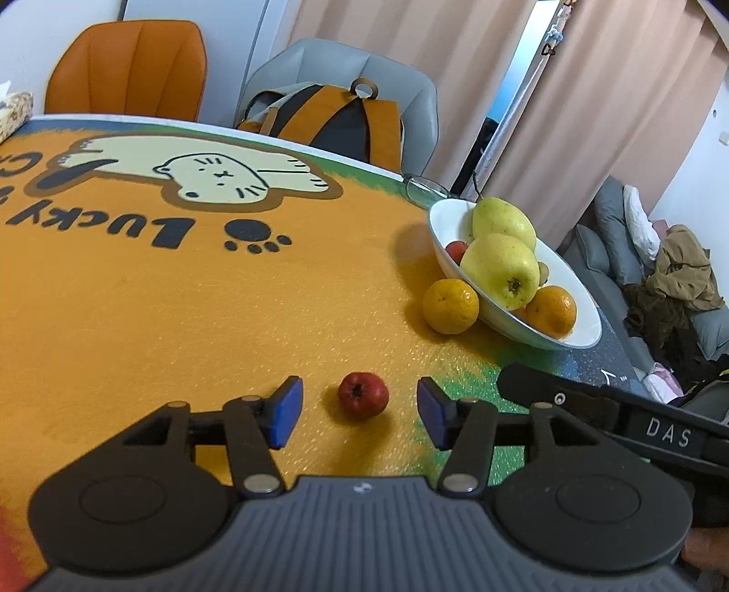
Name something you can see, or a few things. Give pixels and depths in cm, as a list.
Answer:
- grainy printed table mat (137, 319): 16.1 cm

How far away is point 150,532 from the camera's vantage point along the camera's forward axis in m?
0.040

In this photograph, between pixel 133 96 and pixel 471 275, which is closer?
pixel 471 275

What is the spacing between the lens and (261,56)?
767mm

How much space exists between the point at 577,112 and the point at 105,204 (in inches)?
73.64

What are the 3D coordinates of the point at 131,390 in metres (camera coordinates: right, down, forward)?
(-0.111, 0.042, 0.133)

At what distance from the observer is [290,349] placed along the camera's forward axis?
0.613ft

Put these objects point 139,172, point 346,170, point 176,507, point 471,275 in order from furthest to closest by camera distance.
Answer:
1. point 346,170
2. point 139,172
3. point 471,275
4. point 176,507

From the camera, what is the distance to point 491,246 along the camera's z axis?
0.766 ft

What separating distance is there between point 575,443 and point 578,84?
1825mm

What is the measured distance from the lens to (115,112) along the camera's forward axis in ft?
2.106

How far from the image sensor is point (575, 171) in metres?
1.485

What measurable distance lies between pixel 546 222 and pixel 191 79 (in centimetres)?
185.8

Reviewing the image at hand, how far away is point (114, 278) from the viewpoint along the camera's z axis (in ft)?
0.562

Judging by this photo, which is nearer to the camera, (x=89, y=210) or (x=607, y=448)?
(x=607, y=448)

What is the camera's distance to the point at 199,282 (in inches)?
7.74

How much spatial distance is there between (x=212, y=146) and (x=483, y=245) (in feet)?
1.049

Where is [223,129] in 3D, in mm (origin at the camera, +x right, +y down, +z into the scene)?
(-191, -241, 395)
